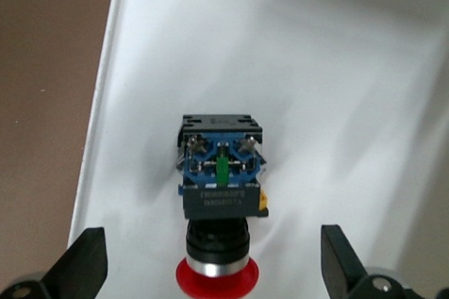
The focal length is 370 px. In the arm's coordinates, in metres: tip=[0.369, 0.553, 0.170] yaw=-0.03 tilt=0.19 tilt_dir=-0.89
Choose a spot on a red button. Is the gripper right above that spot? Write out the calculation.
Red button: at (217, 249)
Spot straight below the gripper: (213, 232)
Offset right in the picture ≈ 0.001 m
Offset up in the picture ≈ -0.008 m
Picture right, in the arm's axes = (cos(yaw), sin(yaw)) = (cos(-0.03), sin(-0.03)) = (1.000, -0.030)
Picture up, in the arm's axes = (-sin(yaw), cos(yaw)) = (0.030, 1.000)
Move = offset right × picture right + offset up × picture up = 0.001 × (1.000, -0.030) + (-0.008) × (0.030, 1.000) = (0.001, -0.008) m
New position = tip + move = (0.369, 0.553) + (0.001, -0.008) = (0.370, 0.545) m
Length of the move = √(0.001² + (-0.008)²) = 0.008 m
Lined up (within 0.02 m)? 0.008 < 0.02, so yes
